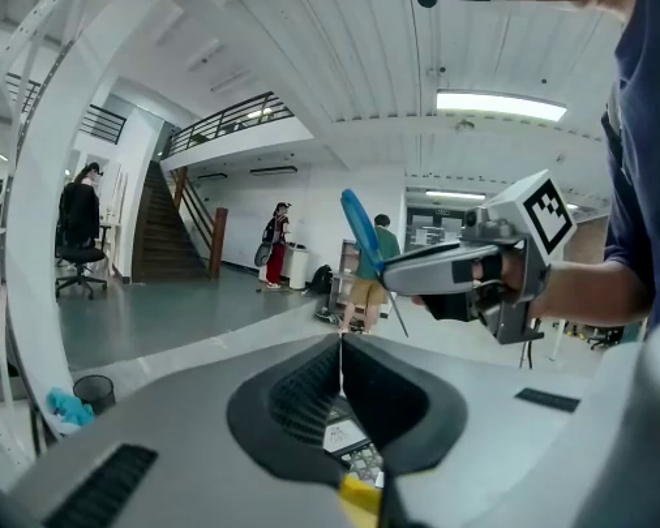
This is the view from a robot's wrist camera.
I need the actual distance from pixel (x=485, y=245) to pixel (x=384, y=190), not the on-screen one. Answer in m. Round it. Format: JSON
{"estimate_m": 3.5}
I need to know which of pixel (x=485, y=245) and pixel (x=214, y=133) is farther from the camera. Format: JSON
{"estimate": "pixel (x=214, y=133)"}
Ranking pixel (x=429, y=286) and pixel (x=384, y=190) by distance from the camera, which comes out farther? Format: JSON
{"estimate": "pixel (x=384, y=190)"}
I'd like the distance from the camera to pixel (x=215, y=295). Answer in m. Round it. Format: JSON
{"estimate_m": 2.5}
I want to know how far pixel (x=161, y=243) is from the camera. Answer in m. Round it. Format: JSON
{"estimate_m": 2.9}
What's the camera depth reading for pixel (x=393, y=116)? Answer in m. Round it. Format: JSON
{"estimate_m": 2.0}
